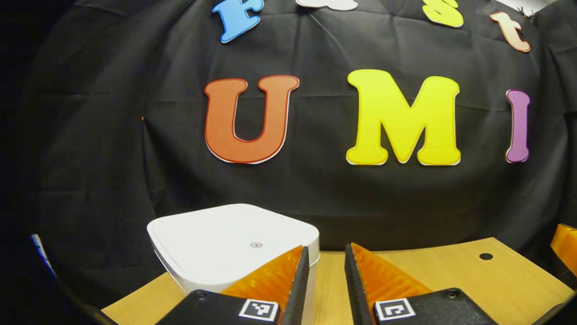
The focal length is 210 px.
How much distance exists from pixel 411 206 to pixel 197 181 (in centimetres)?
64.3

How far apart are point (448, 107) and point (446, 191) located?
280 millimetres

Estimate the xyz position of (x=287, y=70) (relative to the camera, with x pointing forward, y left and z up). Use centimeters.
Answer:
(56.0, 1.4, 30.0)

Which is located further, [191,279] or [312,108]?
[312,108]

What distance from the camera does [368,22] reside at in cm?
49.9

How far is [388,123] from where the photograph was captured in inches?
19.59

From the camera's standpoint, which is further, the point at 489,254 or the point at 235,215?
the point at 489,254

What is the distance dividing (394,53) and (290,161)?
1.570 ft

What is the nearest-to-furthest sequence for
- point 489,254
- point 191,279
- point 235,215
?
point 191,279 → point 235,215 → point 489,254

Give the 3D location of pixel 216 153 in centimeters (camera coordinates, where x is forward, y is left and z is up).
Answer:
(60.7, 21.8, 2.8)

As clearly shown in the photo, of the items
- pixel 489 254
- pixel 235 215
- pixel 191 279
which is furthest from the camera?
pixel 489 254

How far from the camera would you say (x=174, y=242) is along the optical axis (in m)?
0.205

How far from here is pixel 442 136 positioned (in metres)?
0.462

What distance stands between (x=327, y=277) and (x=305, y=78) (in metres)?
0.621

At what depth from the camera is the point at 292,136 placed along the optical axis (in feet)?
1.838

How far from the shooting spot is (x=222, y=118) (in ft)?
1.965

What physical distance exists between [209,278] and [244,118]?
50.9 centimetres

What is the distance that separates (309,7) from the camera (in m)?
0.539

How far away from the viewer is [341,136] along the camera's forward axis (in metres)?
0.529

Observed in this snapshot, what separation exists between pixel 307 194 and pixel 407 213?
289 mm

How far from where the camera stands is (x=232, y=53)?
600 mm

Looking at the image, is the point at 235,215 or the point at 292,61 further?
the point at 292,61

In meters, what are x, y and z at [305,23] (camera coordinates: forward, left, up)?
(0.545, -0.028, 0.510)
